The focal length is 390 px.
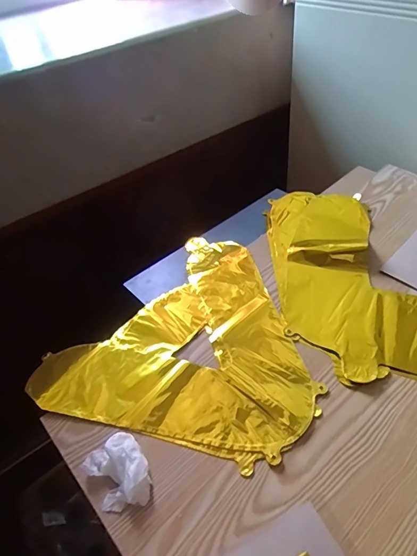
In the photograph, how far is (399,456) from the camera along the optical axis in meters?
0.430

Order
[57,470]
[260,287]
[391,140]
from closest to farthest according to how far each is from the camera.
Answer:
[260,287] → [57,470] → [391,140]

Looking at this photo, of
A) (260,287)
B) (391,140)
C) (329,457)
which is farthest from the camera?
(391,140)

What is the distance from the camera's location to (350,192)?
799 millimetres

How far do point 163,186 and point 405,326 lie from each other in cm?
83.6

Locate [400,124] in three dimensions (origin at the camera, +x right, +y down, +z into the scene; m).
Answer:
(0.539, -0.432, 1.102)

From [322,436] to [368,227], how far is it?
407mm

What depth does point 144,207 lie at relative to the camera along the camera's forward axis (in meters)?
1.185

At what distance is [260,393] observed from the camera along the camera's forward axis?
1.632 feet

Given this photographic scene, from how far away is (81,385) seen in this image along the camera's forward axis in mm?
529

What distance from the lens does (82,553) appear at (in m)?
0.813

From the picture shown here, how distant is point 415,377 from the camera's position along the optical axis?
49.5 centimetres

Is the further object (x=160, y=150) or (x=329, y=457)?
(x=160, y=150)

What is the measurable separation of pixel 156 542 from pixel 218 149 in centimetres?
109.1

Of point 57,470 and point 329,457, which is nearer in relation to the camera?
point 329,457

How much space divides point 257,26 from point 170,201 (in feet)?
1.764

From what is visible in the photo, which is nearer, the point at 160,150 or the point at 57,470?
the point at 57,470

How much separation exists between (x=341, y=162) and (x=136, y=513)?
3.542 feet

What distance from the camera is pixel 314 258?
66.3 centimetres

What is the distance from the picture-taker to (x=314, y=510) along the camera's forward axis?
1.311 feet

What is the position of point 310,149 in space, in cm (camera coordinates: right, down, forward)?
(30.2, -38.0, 115.7)

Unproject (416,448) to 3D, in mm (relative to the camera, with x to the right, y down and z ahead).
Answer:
(229, 189, 434)

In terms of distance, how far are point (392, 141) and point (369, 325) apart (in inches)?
31.60
